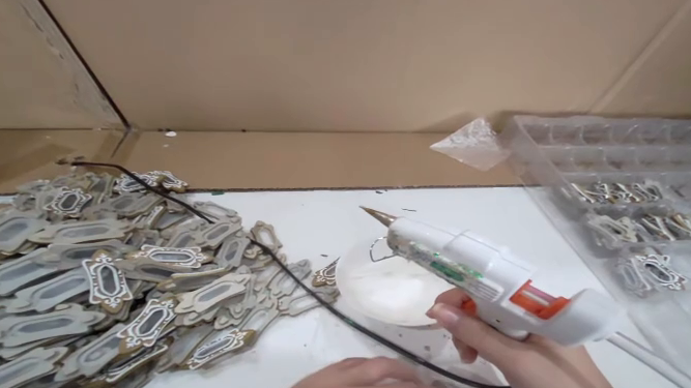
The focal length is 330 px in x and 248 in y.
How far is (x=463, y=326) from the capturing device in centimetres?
14.9

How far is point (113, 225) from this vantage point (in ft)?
0.88

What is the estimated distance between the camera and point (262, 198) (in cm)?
40.9

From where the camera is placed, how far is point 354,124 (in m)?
0.54

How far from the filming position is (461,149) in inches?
20.26

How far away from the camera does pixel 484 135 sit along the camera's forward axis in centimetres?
52.6

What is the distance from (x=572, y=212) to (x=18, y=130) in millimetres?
705

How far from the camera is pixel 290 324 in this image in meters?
0.26

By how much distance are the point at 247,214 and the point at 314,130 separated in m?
0.23

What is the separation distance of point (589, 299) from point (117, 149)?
1.809ft

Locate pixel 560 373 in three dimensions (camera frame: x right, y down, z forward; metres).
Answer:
(0.103, 0.112, 0.125)

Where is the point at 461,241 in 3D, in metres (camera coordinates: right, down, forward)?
(0.053, 0.029, 0.141)

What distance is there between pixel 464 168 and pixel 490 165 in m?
0.04

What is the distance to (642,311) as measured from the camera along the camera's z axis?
0.873ft

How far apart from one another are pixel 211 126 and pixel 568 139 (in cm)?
53.0

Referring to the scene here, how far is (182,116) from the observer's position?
0.53 metres

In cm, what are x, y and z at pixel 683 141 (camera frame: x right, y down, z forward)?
(52.5, -10.4, 51.6)

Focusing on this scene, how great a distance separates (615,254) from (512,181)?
18.3 centimetres
